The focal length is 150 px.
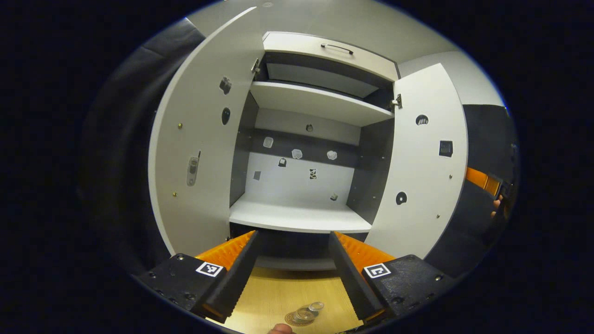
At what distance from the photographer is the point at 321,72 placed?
444 mm

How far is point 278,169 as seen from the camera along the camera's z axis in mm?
616

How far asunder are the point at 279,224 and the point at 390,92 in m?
0.622

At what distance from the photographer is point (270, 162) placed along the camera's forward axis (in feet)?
2.012

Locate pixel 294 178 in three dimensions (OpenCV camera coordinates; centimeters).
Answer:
(-0.7, 4.3, 62.0)

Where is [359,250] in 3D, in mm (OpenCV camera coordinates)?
(52, 76, 98)

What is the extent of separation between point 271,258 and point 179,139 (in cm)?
48.0

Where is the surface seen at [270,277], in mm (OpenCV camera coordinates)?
(-96, 465, 419)

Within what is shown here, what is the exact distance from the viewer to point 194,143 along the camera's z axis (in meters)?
0.164

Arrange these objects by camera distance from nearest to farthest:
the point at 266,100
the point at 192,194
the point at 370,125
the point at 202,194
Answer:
the point at 192,194, the point at 202,194, the point at 266,100, the point at 370,125

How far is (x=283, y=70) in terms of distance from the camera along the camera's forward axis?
473mm

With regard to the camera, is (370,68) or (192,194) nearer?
(192,194)

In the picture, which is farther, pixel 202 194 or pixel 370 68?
pixel 370 68

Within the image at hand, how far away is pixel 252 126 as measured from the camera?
554 millimetres

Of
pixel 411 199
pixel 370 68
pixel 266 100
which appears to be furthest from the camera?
pixel 266 100

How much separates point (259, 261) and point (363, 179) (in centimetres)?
50.9

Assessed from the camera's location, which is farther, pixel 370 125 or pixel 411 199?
pixel 370 125

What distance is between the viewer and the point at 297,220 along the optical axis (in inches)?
16.46

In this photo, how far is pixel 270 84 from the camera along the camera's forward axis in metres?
0.349

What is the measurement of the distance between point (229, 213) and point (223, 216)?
38 mm

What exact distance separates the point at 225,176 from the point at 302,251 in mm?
420

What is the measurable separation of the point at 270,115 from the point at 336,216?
522 millimetres

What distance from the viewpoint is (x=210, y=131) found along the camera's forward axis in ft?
0.673
